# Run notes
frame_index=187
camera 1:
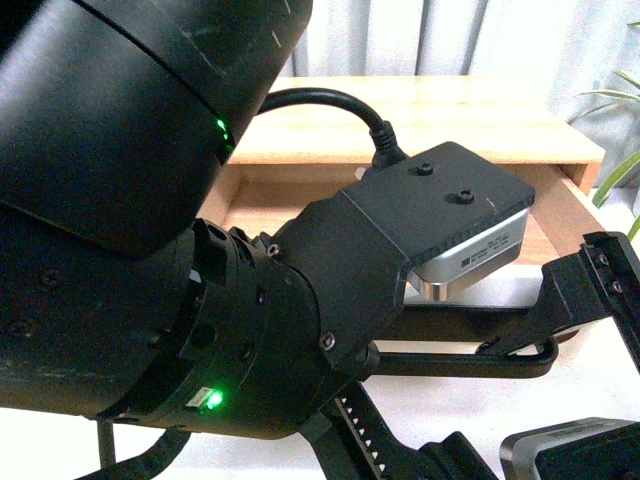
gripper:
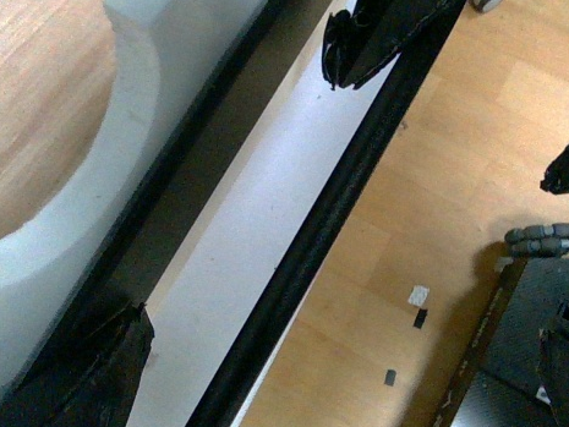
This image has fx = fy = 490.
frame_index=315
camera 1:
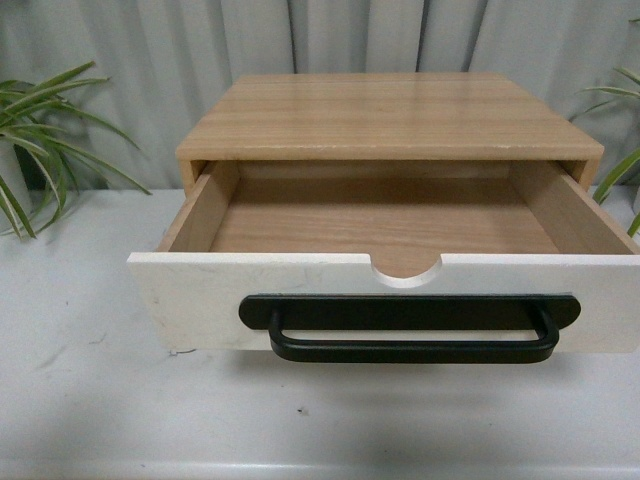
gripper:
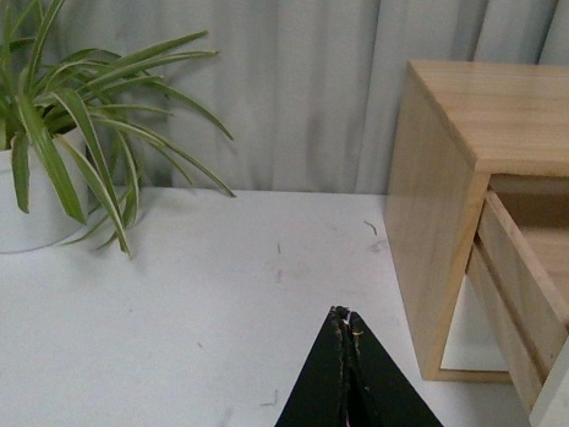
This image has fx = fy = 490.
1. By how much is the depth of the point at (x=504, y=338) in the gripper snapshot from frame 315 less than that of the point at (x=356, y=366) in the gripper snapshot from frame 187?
63.4 cm
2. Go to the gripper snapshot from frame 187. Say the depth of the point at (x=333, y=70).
10.9 cm
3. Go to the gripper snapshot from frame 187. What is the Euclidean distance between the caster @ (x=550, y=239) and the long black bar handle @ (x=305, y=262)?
85.6 cm
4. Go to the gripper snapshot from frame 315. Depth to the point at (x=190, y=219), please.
63.4 cm
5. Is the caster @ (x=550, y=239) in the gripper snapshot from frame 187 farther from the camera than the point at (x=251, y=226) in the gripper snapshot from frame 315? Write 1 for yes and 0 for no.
1
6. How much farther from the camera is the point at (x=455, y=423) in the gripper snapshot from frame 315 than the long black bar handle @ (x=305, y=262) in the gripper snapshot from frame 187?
28.3 cm
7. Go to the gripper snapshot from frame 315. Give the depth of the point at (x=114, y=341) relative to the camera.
45.2 cm
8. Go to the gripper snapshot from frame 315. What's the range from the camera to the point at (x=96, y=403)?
39.5 cm
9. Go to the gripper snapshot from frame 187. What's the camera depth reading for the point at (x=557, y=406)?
9.2 cm
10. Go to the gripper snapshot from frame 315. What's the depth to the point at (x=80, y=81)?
56.9 cm
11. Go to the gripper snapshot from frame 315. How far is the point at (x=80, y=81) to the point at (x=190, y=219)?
21.0 cm
